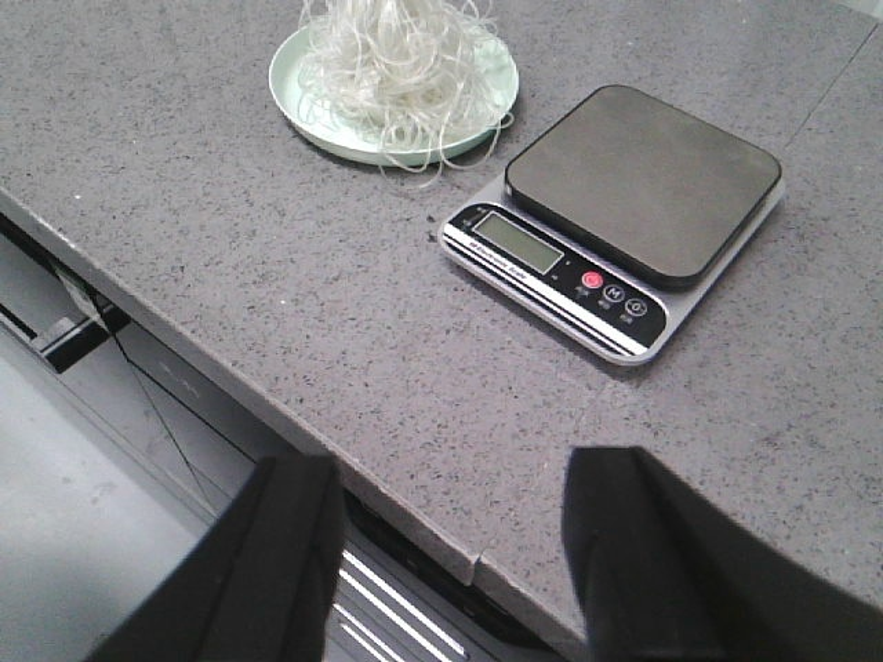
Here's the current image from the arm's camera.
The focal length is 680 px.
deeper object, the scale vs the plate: The plate.
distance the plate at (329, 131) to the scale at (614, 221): 21.0 cm.
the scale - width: 14.1 cm.
